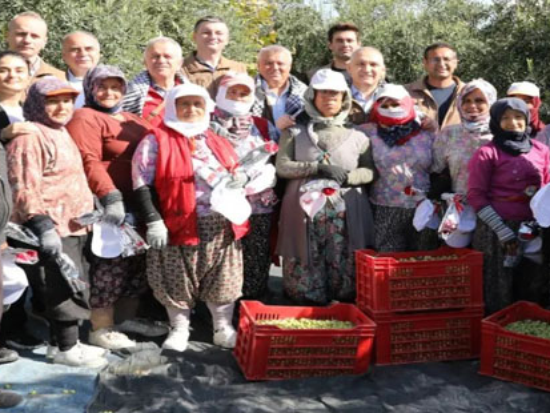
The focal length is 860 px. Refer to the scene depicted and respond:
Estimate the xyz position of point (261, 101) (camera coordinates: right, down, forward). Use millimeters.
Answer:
(-89, -763, 6360)

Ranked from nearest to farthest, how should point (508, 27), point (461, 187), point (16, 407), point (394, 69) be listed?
point (16, 407)
point (461, 187)
point (508, 27)
point (394, 69)

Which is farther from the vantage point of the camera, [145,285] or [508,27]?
[508,27]

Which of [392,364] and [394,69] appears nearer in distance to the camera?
[392,364]

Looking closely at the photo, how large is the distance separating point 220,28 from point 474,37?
4193mm

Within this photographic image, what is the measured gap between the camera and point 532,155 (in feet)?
16.5

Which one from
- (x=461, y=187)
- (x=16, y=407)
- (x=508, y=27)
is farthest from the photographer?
(x=508, y=27)

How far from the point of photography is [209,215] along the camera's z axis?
207 inches

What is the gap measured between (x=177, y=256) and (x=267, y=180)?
2.32ft

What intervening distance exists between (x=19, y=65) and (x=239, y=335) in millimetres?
1877

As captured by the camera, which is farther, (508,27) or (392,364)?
(508,27)

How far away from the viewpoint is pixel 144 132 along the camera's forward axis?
17.7ft

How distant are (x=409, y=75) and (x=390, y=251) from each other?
6.97 meters

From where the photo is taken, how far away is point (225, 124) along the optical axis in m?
5.50

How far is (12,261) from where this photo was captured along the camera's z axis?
455cm

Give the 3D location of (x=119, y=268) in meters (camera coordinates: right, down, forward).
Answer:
(-0.93, 0.38, 5.42)

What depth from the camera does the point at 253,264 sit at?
5.75m

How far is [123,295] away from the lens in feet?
18.1

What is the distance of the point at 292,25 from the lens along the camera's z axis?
16049mm

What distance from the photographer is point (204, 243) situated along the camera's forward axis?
17.3 feet

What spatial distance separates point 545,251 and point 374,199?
46.4 inches

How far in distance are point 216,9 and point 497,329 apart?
7.79 metres

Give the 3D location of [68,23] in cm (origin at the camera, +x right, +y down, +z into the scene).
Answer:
(-184, -166, 818)
